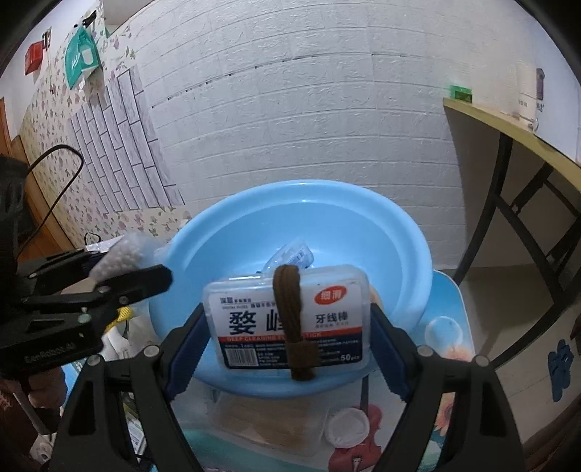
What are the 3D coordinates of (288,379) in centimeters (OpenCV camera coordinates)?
(0.0, 7.0, 10.0)

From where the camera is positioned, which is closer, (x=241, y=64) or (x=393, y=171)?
(x=241, y=64)

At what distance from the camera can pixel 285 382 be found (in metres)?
0.099

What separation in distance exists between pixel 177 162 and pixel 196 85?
0.269 metres

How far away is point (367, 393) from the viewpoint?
0.158 meters

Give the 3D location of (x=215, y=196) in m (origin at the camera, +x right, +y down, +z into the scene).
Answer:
(-0.245, -0.160, 0.715)

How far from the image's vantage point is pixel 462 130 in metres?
0.422

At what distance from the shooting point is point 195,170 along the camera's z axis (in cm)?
65.6

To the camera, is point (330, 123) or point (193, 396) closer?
point (193, 396)

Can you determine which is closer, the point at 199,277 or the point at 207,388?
the point at 207,388

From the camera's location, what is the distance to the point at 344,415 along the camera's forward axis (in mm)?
145

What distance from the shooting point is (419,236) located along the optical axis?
167 mm

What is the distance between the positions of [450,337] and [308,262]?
195 mm

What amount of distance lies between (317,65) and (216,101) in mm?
286

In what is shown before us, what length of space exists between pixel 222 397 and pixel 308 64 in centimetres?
64.1

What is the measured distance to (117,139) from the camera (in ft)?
1.989

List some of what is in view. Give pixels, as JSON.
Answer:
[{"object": "dental floss pick box", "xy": [254, 320]}, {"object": "brown hair tie", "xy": [291, 320]}]

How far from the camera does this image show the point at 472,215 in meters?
0.579
